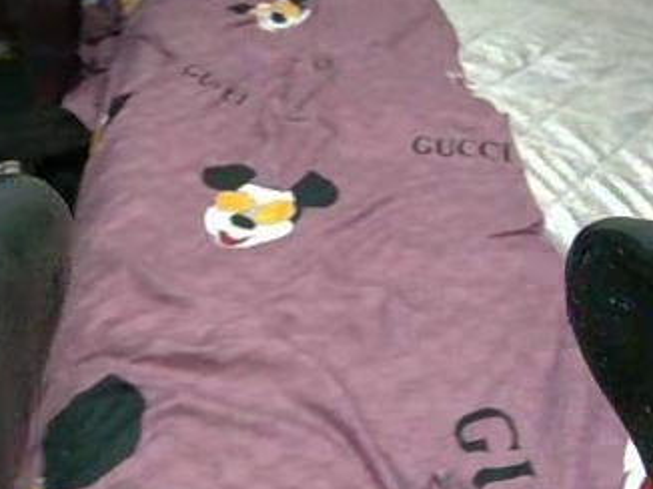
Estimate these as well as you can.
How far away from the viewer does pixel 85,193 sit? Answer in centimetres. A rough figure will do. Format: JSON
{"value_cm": 83}

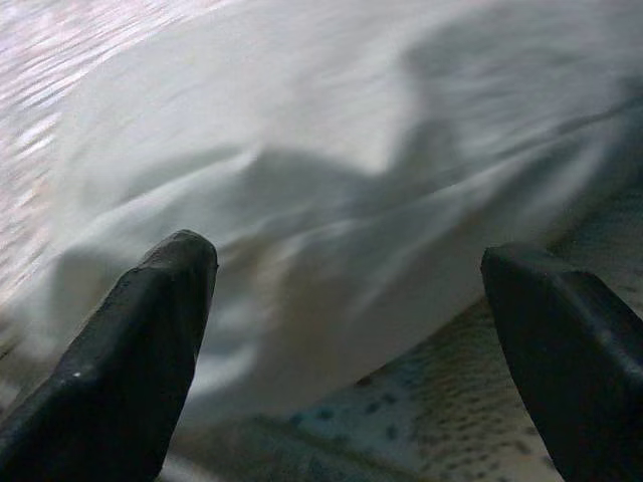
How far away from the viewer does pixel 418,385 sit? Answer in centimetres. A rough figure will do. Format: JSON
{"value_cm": 26}

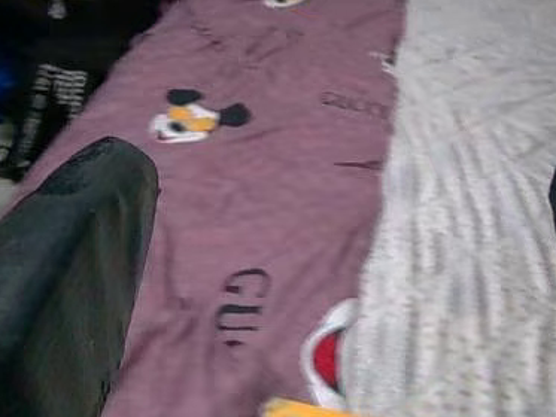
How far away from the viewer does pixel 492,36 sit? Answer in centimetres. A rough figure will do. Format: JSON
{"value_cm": 113}

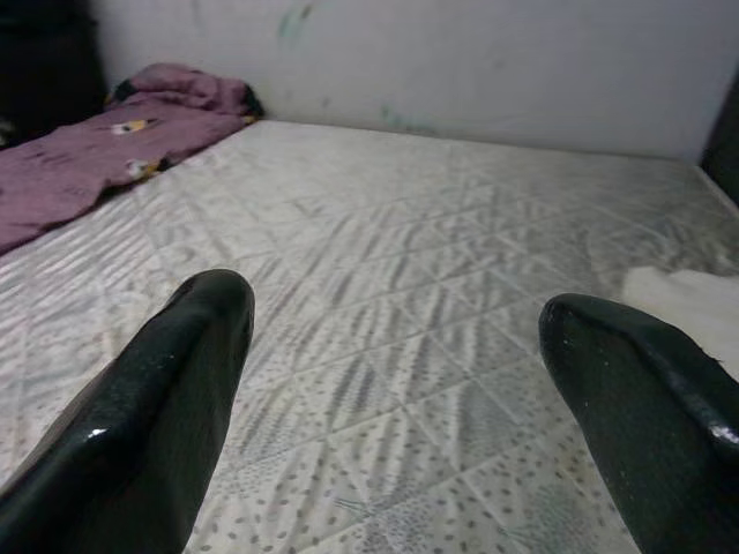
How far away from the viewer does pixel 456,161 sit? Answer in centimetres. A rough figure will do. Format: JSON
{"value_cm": 118}

